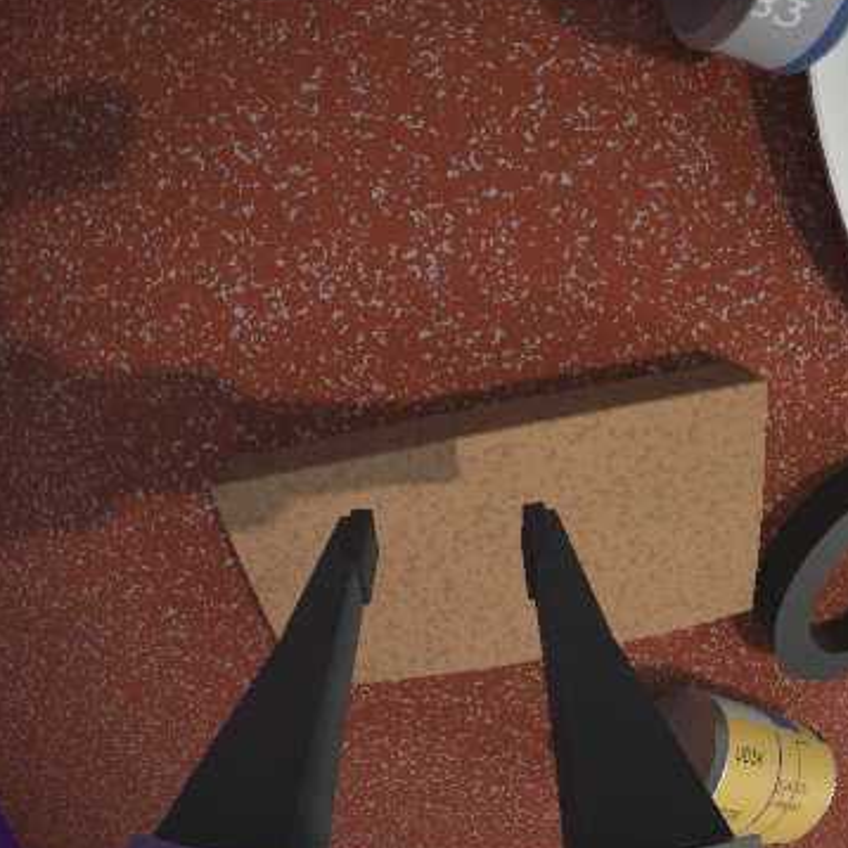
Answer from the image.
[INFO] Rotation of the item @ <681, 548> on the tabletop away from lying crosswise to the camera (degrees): 13°
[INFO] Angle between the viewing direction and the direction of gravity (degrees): 20°
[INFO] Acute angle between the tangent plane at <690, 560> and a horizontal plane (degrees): 0°
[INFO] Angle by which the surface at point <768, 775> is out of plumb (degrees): 42°
